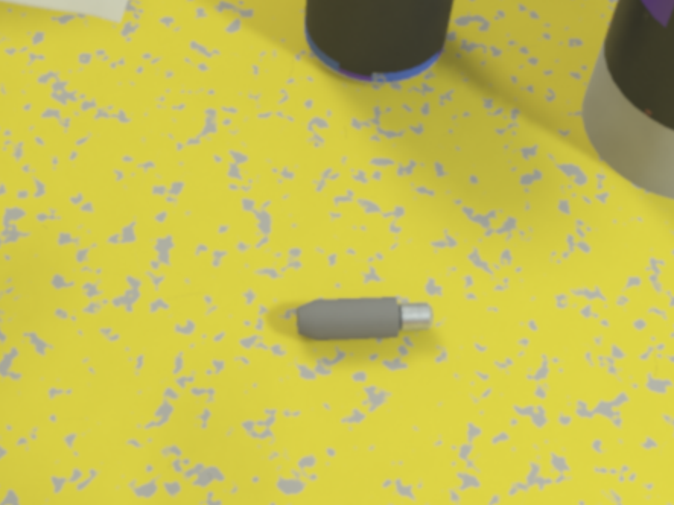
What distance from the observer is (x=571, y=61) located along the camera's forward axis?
0.581 meters

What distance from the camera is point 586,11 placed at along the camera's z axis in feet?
1.971

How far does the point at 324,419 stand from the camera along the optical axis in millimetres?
465

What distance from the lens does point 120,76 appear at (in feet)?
1.818

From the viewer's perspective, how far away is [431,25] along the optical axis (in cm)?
53.8

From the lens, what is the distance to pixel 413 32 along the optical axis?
0.535 metres

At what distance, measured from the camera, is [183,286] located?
0.494m
